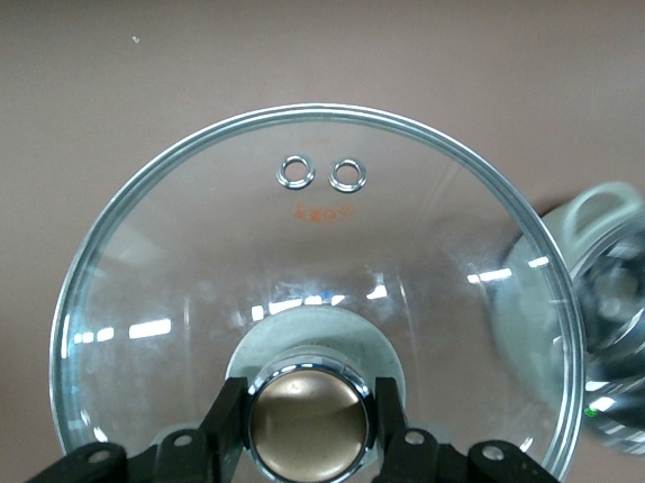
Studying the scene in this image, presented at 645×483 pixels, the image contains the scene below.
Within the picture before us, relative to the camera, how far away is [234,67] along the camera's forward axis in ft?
1.518

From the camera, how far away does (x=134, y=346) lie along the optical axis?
21.5 cm

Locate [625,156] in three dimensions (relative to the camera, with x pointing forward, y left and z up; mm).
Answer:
(484, -348, 98)

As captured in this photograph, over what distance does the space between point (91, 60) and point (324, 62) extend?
244 mm

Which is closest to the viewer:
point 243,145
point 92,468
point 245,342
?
point 92,468

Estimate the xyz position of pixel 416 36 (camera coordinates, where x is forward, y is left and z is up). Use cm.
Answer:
(46.2, -10.1, 22.1)

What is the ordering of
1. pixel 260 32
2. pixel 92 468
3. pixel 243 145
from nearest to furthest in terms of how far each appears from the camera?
pixel 92 468, pixel 243 145, pixel 260 32

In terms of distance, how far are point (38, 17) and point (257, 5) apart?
0.736ft

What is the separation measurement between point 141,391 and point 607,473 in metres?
0.599

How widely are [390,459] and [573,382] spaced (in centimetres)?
14.6

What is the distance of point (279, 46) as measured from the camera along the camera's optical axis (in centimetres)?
46.1

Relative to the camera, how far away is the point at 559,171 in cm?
48.5

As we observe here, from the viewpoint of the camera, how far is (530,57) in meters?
0.467

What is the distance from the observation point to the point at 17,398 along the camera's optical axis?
509 millimetres

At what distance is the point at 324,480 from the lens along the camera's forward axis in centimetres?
13.9

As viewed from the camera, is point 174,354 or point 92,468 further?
point 174,354

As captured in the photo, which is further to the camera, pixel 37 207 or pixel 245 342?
pixel 37 207

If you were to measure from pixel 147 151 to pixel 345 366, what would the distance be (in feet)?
1.341

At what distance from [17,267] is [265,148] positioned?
0.425 m

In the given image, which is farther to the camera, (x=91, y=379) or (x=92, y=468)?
(x=91, y=379)

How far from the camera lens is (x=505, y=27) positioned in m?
0.462

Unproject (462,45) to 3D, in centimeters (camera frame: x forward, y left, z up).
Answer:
(46.4, -15.2, 21.3)

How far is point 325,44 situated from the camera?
461 mm
